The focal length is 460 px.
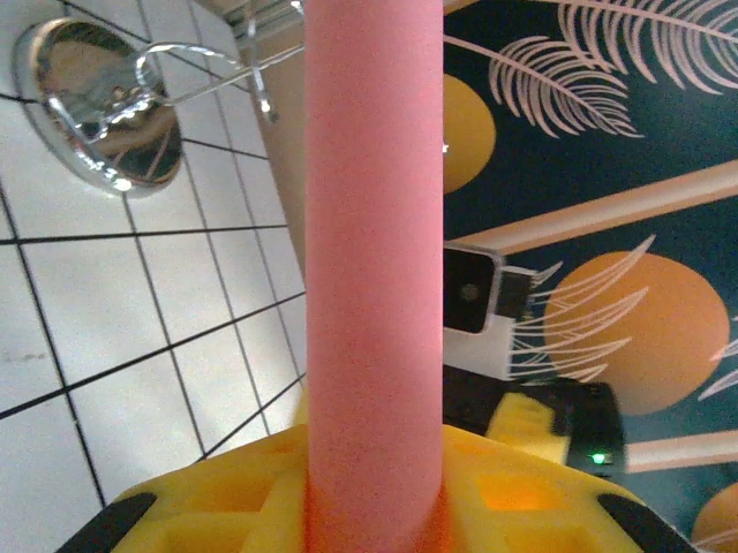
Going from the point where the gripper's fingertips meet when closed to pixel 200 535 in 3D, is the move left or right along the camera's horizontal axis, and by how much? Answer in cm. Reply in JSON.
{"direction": "left", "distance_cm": 2.3}

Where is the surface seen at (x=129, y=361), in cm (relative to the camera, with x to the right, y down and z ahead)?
(-18.2, 6.3, 34.7)

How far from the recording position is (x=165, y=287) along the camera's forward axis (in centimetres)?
40.2

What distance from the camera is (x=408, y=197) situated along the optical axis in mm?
63

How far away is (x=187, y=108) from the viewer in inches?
19.73

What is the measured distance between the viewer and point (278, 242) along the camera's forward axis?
2.054 ft

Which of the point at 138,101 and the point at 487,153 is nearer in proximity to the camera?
the point at 138,101

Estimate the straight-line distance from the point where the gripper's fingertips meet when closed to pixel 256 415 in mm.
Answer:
421

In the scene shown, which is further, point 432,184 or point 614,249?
point 614,249

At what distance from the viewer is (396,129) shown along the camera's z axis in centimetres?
6.2

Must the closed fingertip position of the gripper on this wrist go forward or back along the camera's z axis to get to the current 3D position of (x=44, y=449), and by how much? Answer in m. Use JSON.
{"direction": "forward", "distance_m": 0.179}

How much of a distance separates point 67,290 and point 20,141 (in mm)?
107

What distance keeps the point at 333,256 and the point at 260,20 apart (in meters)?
0.743

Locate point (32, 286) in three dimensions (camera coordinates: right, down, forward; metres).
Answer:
(-0.215, 0.005, 0.291)

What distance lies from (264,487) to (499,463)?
0.122 feet

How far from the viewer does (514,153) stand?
63.8cm

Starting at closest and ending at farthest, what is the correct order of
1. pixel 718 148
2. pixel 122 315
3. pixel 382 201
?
pixel 382 201, pixel 122 315, pixel 718 148

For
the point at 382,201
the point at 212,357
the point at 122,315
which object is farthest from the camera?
the point at 212,357

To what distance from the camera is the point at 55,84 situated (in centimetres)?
32.3

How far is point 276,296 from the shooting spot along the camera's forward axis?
0.585 metres

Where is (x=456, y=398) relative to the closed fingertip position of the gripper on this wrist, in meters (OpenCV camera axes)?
(0.041, 0.022, 0.122)

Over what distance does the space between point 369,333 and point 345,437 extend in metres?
0.015

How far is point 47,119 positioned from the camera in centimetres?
32.0

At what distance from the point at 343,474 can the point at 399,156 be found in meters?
0.044

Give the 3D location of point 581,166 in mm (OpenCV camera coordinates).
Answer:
(291, -153, 615)

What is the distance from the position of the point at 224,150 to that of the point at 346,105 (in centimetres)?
53.9

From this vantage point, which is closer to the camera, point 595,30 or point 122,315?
point 122,315
